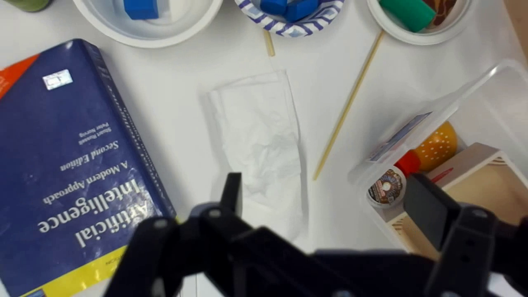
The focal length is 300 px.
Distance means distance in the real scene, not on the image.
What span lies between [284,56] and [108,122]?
21.8 cm

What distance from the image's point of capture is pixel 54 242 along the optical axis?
32.1 cm

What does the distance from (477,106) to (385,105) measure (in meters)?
0.129

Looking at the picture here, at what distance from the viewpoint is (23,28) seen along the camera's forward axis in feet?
1.140

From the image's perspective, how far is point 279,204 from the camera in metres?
0.393

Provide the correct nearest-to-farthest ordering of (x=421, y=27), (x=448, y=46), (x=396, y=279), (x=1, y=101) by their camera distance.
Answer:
(x=396, y=279) < (x=1, y=101) < (x=421, y=27) < (x=448, y=46)

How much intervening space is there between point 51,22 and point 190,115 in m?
0.189

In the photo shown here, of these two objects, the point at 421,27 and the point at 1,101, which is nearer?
the point at 1,101

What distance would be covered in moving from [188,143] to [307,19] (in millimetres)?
205

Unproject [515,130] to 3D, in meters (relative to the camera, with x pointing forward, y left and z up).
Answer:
(0.417, -0.343, 0.026)

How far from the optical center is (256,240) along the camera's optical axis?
0.088m

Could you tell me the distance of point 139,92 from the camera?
14.40 inches

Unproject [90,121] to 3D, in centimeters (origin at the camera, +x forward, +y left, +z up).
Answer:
(31.9, 18.5, 3.0)

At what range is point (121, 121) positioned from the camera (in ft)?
1.070

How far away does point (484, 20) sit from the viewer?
0.403 meters

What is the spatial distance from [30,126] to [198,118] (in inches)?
6.77

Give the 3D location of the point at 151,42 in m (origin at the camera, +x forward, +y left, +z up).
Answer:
(0.304, 0.115, 0.108)

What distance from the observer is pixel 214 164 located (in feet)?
1.245

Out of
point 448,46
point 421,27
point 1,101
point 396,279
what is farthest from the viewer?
point 448,46

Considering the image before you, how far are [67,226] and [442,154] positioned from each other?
447 millimetres

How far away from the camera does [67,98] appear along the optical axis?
0.315 m

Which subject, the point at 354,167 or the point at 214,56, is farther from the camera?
the point at 354,167

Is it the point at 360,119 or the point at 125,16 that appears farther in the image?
the point at 360,119
